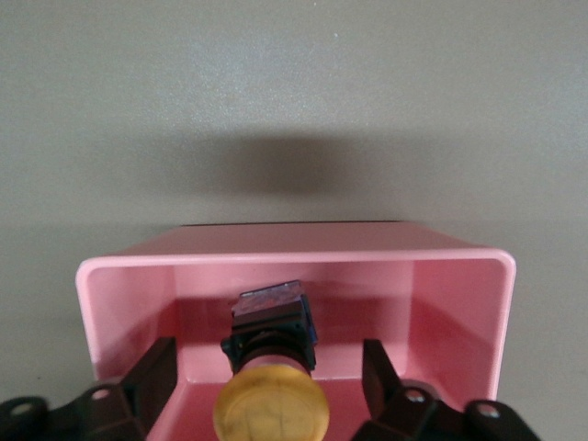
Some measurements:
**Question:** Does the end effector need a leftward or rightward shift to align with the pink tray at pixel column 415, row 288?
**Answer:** Right.

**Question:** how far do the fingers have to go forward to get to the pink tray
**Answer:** Approximately 3.0 centimetres.

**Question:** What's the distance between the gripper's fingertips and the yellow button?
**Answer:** Approximately 5.2 centimetres.

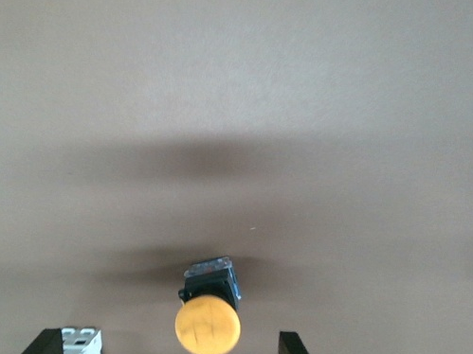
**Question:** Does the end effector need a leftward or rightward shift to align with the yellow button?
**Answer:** Right.

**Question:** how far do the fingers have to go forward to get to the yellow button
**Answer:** Approximately 5.1 centimetres.

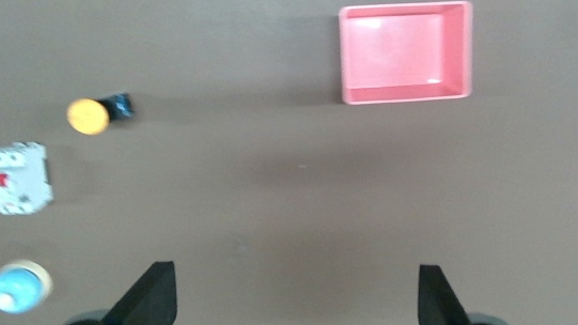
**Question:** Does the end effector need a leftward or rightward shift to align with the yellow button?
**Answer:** Left.

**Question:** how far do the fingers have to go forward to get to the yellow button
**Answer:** Approximately 29.1 centimetres.

